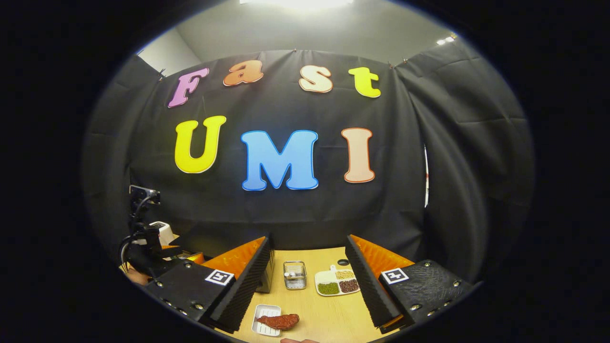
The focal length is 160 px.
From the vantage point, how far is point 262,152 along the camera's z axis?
0.619 metres

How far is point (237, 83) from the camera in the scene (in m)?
0.595

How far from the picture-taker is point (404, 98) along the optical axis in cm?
63.7

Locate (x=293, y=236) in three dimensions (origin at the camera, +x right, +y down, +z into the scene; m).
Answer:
(-0.057, 0.314, 0.636)

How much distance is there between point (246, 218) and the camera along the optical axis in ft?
2.009

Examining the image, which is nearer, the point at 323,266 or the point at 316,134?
the point at 323,266

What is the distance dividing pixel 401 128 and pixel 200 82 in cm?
118.7

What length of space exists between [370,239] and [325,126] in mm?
669

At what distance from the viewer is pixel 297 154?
0.635 m

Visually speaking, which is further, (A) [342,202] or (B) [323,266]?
(A) [342,202]

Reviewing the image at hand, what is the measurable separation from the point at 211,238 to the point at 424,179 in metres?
1.131

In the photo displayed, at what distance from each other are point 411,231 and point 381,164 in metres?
0.448

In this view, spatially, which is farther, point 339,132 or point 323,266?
point 339,132

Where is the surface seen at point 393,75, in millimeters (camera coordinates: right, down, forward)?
(574, -737, 659)

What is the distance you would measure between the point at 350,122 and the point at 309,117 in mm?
199

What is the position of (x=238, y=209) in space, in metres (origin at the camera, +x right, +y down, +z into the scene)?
(-0.298, 0.172, 0.608)

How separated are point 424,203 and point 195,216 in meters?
1.159

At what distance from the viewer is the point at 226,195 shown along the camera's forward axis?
602 mm

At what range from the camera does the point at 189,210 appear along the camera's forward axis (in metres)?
0.576

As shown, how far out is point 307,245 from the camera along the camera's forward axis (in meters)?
0.643

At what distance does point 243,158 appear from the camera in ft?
2.004
